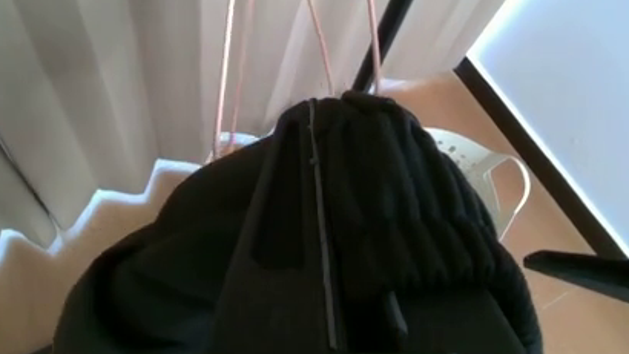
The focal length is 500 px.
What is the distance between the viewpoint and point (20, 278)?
119.9 centimetres

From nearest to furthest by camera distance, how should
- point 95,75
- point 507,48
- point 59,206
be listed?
point 95,75
point 59,206
point 507,48

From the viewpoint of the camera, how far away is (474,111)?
1657 mm

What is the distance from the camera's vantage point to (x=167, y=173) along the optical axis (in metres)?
1.345

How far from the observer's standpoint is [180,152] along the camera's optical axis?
49.07 inches

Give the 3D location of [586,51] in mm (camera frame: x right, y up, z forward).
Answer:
(728, 338, 1343)

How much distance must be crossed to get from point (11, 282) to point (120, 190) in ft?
1.082

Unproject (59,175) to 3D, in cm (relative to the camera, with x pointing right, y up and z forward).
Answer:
(-55.6, 0.3, 106.5)

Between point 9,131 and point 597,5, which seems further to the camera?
point 597,5

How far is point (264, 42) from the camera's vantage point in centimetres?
97.7

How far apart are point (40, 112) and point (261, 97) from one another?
1.592 feet

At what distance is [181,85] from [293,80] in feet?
1.000

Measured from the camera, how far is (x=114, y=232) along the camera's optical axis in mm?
1296

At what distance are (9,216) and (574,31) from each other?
1494mm

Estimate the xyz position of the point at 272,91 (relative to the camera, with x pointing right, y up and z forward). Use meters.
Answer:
(-0.102, 0.207, 1.187)

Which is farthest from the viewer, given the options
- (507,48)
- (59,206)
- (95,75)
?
(507,48)

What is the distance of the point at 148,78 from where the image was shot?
92.5 centimetres

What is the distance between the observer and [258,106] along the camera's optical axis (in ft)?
4.021

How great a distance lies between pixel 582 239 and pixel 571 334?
282 millimetres

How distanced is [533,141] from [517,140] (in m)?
0.052

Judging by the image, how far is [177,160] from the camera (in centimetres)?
129.0

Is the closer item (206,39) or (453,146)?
(206,39)
